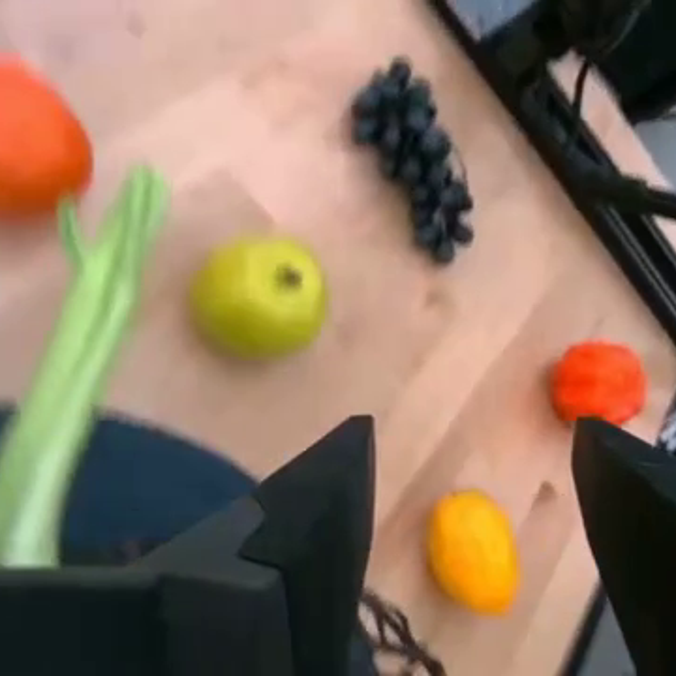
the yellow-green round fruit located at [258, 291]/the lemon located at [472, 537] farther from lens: The lemon.
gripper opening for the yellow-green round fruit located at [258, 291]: 7.2 cm.
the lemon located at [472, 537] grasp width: 5.3 cm.
